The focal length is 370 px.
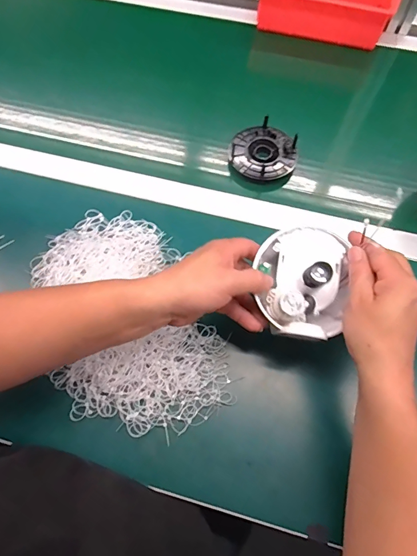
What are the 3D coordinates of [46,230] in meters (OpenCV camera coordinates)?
(-0.224, -0.066, 0.509)

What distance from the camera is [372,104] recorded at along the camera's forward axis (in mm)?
833

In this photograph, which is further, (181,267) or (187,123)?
(187,123)

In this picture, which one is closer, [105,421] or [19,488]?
[19,488]

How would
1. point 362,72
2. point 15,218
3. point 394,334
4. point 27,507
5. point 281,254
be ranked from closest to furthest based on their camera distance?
point 27,507, point 394,334, point 281,254, point 15,218, point 362,72

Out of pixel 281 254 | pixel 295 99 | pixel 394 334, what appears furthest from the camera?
pixel 295 99

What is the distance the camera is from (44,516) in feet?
0.891

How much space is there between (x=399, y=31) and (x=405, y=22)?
0.016 metres

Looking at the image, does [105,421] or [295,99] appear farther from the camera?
[295,99]

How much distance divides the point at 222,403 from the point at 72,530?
195mm

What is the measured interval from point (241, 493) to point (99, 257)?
0.317 metres

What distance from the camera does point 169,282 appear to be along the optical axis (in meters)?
0.341

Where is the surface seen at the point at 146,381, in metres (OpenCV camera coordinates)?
(-0.070, 0.117, 0.419)

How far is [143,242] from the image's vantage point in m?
0.492

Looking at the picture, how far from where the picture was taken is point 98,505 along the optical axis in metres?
0.312

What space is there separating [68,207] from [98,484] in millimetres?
356

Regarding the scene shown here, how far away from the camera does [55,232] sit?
1.669ft

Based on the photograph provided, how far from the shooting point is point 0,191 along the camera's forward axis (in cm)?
53.8

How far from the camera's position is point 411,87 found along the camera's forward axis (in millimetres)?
758

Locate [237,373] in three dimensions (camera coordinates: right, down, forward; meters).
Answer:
(0.034, 0.113, 0.438)

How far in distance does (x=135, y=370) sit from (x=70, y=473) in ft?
0.384

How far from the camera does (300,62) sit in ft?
2.789

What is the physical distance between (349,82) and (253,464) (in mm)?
807
